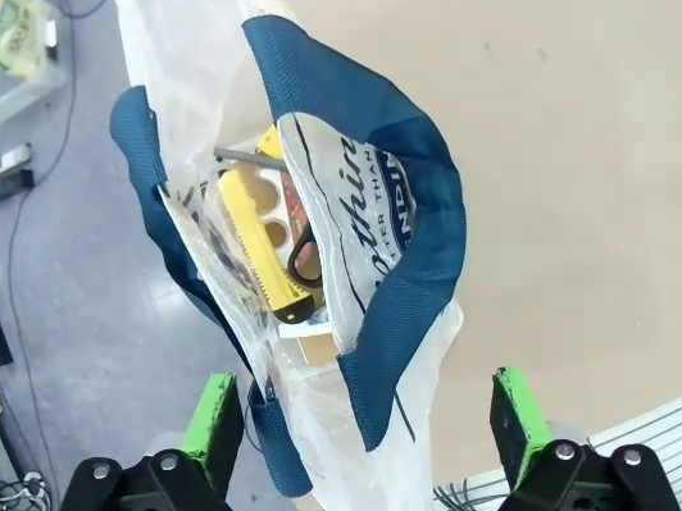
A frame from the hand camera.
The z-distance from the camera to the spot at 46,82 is 127.8cm.
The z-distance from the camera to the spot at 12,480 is 143.8cm.
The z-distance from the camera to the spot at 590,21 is 39.4cm.
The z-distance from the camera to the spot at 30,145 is 139.2cm.
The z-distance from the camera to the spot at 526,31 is 40.2cm.
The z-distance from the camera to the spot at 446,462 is 45.3cm.
